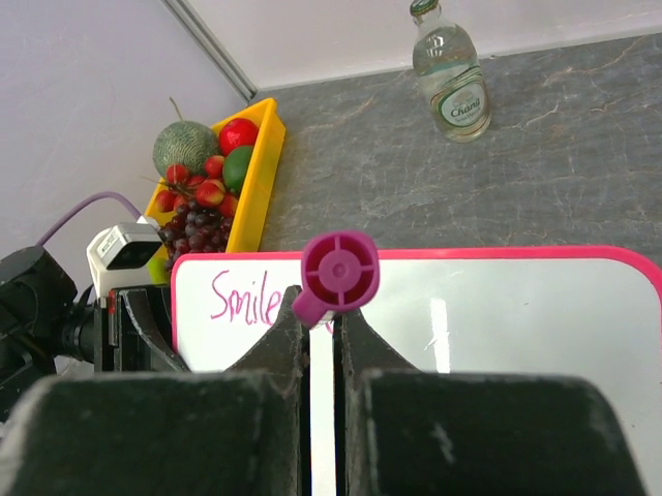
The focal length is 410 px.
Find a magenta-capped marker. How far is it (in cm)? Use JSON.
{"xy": [338, 272], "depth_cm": 8.8}
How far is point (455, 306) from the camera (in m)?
0.211
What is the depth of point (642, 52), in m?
0.431
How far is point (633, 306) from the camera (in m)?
0.166
